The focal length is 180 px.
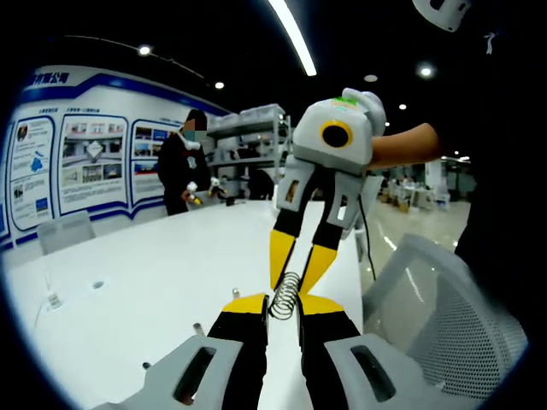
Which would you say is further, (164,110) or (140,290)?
(164,110)

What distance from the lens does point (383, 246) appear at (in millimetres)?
2276

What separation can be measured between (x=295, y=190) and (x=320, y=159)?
0.129ft

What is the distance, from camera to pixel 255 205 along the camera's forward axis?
1.55 m

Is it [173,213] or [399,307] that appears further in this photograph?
[173,213]

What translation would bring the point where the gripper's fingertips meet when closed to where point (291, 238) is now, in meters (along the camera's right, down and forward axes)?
(0.007, -0.035, 0.030)

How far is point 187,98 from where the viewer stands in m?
2.26

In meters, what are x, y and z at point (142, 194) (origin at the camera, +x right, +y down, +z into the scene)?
(-1.714, -0.188, 1.795)

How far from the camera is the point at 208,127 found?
2.64 m

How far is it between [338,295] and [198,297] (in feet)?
0.97

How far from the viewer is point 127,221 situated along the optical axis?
63.34 inches

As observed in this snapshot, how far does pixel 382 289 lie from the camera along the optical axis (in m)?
0.28

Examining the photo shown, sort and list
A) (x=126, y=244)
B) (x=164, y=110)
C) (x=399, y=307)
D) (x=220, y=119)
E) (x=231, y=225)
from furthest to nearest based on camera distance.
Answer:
(x=220, y=119), (x=164, y=110), (x=231, y=225), (x=126, y=244), (x=399, y=307)

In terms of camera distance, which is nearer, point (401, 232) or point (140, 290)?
point (140, 290)

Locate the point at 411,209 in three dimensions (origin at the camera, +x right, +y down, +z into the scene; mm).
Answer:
(3689, 12, 4075)

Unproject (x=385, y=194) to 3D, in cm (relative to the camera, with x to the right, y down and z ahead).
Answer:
(365.0, -51.6, 547.8)

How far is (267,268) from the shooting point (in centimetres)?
46.9

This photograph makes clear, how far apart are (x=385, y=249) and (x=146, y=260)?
2568 millimetres

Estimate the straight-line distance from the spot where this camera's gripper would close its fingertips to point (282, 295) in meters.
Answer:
0.006

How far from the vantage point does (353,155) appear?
0.15m

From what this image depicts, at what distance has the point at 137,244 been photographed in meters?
0.58

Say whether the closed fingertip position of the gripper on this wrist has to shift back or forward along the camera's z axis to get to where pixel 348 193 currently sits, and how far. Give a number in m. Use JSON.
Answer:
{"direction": "forward", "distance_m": 0.050}

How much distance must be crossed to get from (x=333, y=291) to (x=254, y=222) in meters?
0.67

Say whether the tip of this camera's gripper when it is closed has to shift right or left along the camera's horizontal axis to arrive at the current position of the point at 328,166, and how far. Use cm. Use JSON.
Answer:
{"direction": "right", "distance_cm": 4.6}

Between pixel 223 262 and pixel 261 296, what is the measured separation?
440 millimetres

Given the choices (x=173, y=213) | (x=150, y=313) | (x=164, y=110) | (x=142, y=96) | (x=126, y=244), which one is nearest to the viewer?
(x=150, y=313)

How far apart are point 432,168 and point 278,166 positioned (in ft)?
16.92
